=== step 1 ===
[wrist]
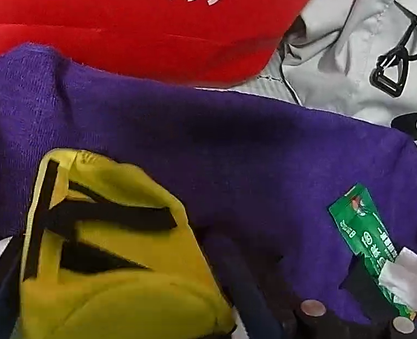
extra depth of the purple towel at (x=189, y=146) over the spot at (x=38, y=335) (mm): 130
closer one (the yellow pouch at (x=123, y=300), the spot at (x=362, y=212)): yellow pouch at (x=123, y=300)
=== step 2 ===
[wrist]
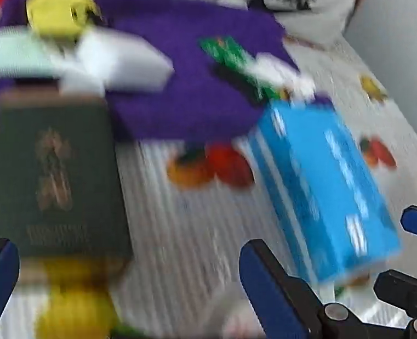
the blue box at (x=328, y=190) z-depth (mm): 252
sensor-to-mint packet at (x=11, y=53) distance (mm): 219
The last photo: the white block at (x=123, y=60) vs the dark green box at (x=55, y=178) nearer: dark green box
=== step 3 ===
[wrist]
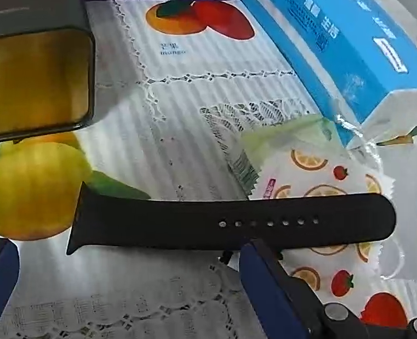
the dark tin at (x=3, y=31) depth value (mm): 94
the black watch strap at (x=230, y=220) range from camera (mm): 130
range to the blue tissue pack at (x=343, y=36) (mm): 177
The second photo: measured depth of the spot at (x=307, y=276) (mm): 254
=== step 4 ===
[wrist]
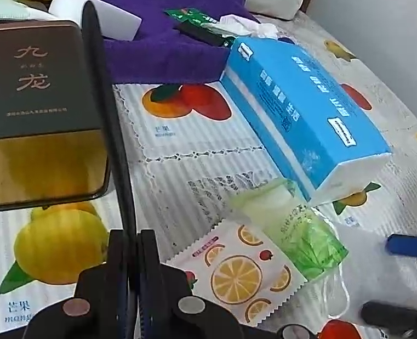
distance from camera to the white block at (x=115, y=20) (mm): 285
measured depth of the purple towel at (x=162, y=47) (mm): 277
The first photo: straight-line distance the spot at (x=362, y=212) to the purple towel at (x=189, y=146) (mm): 151
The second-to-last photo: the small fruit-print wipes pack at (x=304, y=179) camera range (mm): 146
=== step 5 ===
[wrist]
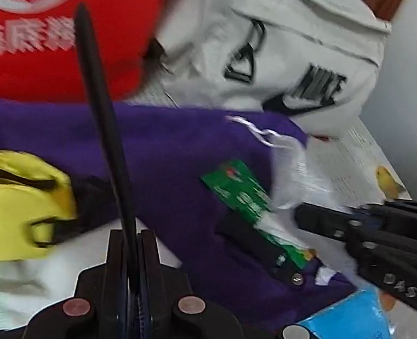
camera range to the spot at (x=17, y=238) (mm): 146
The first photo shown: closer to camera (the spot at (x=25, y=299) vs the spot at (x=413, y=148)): spot at (x=25, y=299)
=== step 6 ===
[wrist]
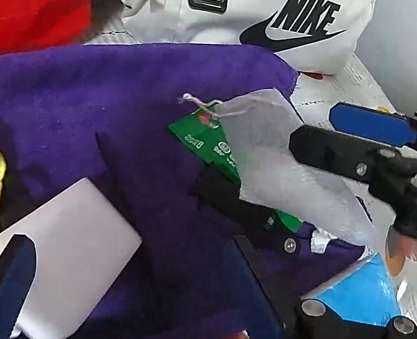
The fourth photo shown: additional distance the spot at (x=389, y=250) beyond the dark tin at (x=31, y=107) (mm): 111
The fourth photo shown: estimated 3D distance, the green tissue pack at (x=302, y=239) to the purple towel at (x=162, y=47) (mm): 192
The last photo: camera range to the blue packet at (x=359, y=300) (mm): 185
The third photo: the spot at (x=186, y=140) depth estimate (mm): 169
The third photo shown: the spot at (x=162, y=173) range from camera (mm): 155
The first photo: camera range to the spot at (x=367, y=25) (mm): 217
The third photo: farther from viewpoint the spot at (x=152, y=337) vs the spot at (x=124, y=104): spot at (x=124, y=104)
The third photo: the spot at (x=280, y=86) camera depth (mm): 216
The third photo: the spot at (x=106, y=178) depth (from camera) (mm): 146
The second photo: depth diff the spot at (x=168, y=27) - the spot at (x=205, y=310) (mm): 169
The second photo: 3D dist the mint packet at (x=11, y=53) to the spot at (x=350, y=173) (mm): 294
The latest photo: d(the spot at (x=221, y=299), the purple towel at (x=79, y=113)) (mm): 164
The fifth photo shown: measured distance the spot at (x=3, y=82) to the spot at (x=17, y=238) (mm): 155
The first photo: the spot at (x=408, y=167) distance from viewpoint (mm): 265
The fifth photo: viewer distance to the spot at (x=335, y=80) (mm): 376
